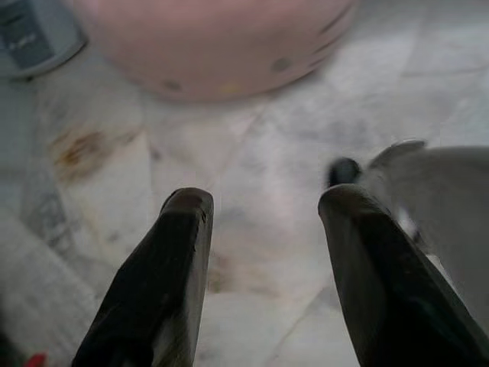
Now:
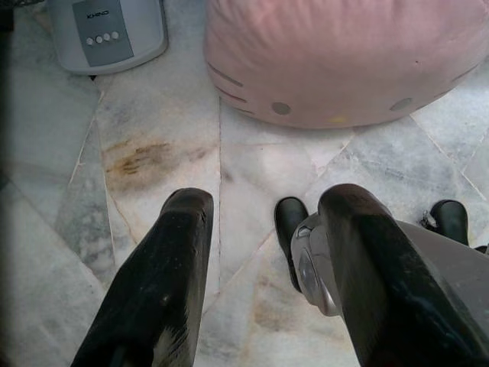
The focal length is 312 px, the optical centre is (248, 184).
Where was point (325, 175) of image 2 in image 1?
[245, 143]
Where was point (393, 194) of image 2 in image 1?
[310, 153]
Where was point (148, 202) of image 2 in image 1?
[92, 188]
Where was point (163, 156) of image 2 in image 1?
[98, 144]
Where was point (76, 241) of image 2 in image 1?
[40, 228]
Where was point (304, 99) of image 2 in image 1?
[177, 75]
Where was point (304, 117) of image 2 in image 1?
[195, 91]
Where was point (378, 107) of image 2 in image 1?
[253, 72]
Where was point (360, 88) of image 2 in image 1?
[215, 57]
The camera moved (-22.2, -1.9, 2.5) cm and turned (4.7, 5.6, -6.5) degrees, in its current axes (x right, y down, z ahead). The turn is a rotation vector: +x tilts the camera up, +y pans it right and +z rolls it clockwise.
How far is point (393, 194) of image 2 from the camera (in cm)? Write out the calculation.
Match in image 1: (310, 153)
Lens distortion: small
Corrected for the turn = (310, 153) rotated by (-4.7, -5.6, 6.5) degrees = (280, 184)
Shift in x = 280 - 393 = -113 px
Pixels from centre = 280 - 248 = 32 px
Depth = (focal length * move right - pixels from centre * move ahead) / shift = (312 * (-22.2) - 32 * 2.5) / (-113) = (-6926.4 - 80) / (-113) = -7006.4 / (-113) = 62.0 cm
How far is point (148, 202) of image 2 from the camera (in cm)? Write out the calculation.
Match in image 1: (92, 188)
Lens distortion: small
Corrected for the turn = (92, 188) rotated by (-4.7, -5.6, 6.5) degrees = (51, 194)
Shift in x = 51 - 148 = -97 px
Pixels from centre = 51 - 248 = -197 px
Depth = (focal length * move right - pixels from centre * move ahead) / shift = (312 * (-22.2) - (-197) * 2.5) / (-97) = (-6926.4 - (-492.5)) / (-97) = -6433.9 / (-97) = 66.3 cm
